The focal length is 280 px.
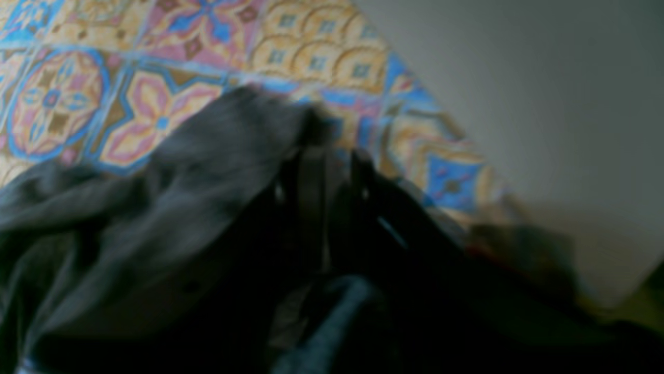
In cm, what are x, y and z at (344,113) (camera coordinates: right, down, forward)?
(0.7, -4.3, 16.7)

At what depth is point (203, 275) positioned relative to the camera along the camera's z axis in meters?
0.060

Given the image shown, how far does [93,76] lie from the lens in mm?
191

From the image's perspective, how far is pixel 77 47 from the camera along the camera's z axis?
20.0 cm

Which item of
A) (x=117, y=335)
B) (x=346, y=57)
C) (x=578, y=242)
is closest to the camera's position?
(x=117, y=335)

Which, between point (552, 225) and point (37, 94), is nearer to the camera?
point (552, 225)

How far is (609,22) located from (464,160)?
0.416ft

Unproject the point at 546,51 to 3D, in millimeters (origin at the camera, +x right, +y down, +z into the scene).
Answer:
(126, -80, 165)

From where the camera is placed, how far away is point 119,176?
0.557 ft

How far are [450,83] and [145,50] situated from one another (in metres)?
0.201

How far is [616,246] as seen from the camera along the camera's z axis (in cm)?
13.6

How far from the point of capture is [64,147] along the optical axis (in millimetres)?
178

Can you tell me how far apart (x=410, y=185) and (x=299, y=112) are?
0.237 feet

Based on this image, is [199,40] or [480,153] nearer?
[480,153]

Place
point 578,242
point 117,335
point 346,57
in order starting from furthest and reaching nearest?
point 346,57 → point 578,242 → point 117,335

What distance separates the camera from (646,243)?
13.5 centimetres

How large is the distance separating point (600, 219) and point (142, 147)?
25.5 centimetres

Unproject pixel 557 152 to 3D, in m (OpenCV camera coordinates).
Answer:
(0.120, -0.019, 0.150)

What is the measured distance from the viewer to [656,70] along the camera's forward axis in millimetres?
157

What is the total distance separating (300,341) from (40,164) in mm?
195

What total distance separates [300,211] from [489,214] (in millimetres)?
103

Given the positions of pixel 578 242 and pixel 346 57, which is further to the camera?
pixel 346 57

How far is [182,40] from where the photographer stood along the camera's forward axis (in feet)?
0.631
